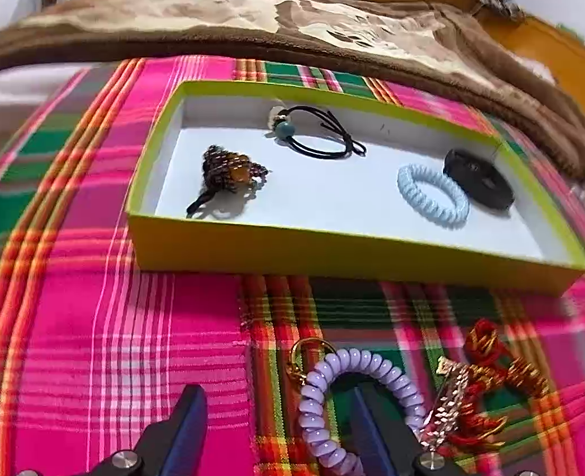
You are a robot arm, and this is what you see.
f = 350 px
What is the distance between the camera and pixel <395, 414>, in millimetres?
approx. 90 mm
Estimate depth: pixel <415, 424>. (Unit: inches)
approx. 4.5 in
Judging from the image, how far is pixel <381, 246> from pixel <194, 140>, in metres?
approx. 0.150 m
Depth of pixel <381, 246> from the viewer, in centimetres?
approx. 14.6 cm
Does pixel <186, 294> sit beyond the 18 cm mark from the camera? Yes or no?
no
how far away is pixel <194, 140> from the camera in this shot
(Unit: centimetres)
approx. 22.7 cm
